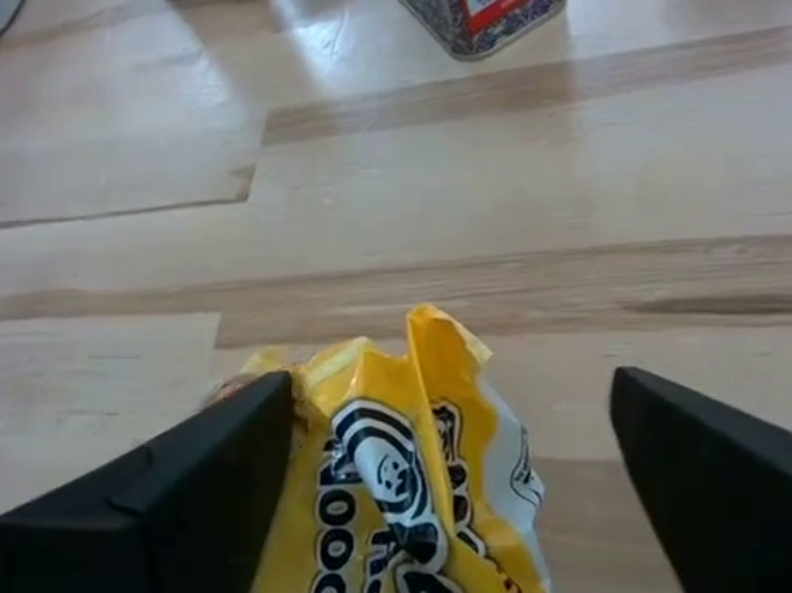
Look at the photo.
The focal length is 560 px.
[INFO] the yellow food packet at 402,539 left-right relation to gripper: left
[INFO] the yellow food packet at 402,539 vertical misalignment, end effector frame: 3 mm down
[INFO] distance from camera to the yellow food packet at 402,539: 79 mm
